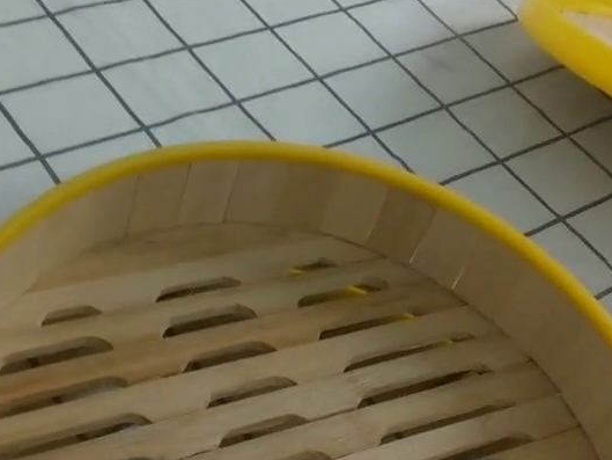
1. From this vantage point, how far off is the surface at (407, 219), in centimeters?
37 cm or so.
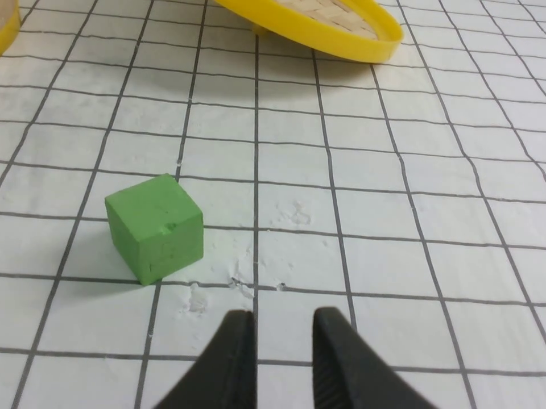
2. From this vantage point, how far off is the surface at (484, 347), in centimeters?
25 cm or so.
